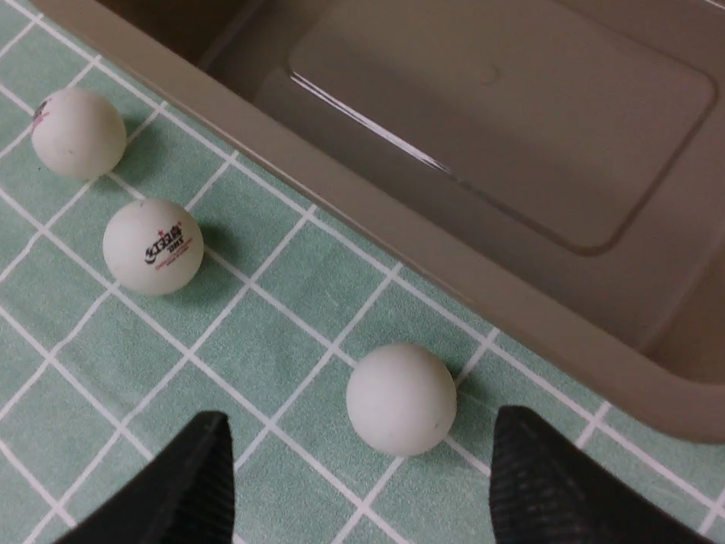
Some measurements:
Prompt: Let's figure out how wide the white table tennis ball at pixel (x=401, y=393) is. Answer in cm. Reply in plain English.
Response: I'd put it at 3.8 centimetres.

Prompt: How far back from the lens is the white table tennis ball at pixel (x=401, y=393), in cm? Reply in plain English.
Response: Its depth is about 23.6 centimetres.

